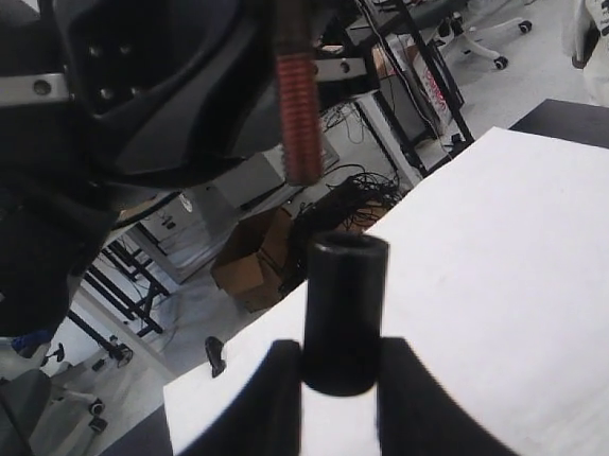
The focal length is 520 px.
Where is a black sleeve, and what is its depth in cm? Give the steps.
Pixel: (345, 308)
Endpoints: (336, 396), (350, 232)
Span in the image = √((350 − 336)² + (396 − 232)²) = 165 px
Physical span ≈ 3.5 cm
Depth = focal length × physical span / span in the image = 520 × 3.5 / 165 = 11.0 cm
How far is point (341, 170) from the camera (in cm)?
288.5
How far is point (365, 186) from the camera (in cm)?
214.7
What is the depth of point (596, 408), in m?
0.37
